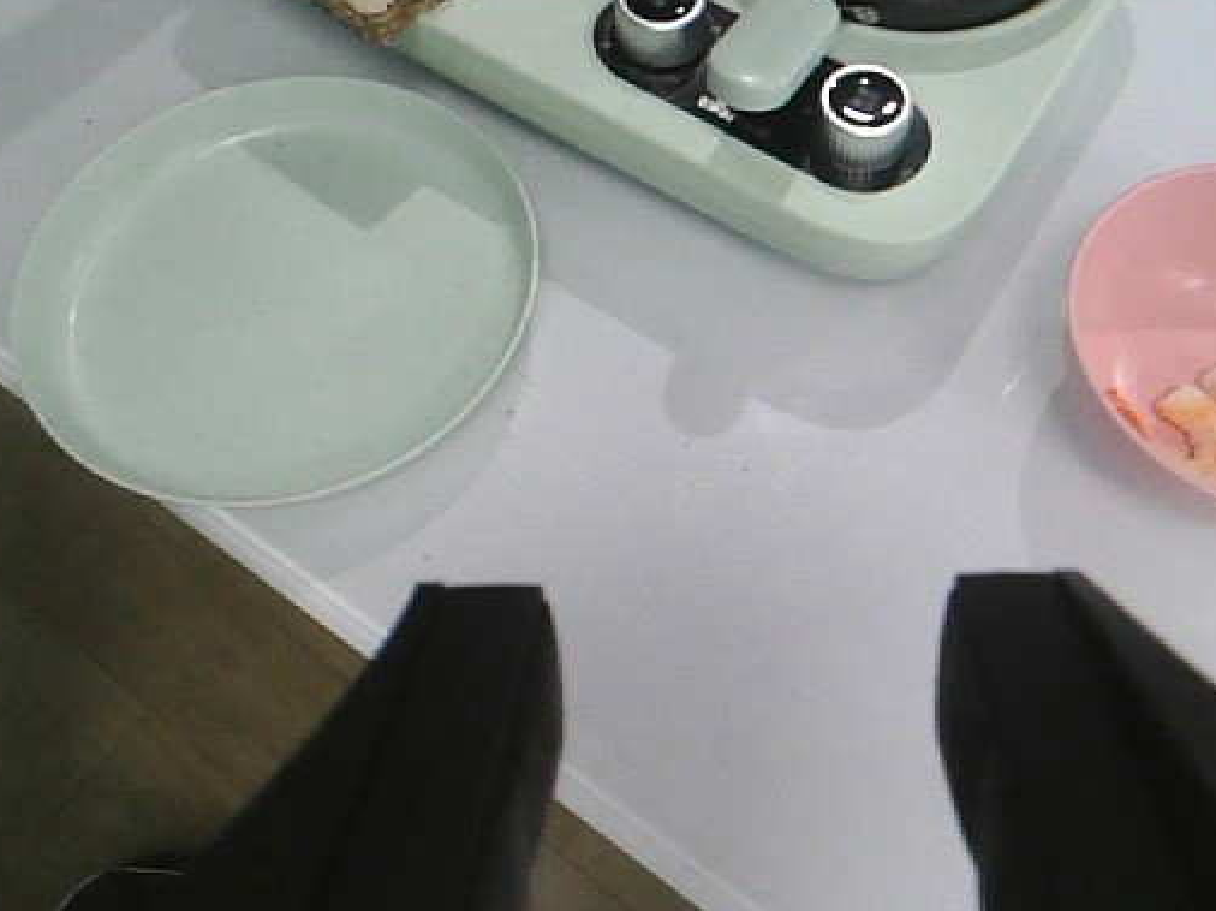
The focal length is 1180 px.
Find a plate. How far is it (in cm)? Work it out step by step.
Position in the image: (277, 292)
Edge pixels: (16, 356), (534, 226)
Size in pixels = sqrt((534 - 16)^2 + (356 - 226)^2) = 534 px
Real size ≈ 18.3 cm
Distance = focal length * real size / size in pixels = 1180 * 18.3 / 534 = 40.4 cm
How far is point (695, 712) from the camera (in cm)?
38.0
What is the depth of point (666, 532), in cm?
40.9
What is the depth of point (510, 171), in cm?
45.1
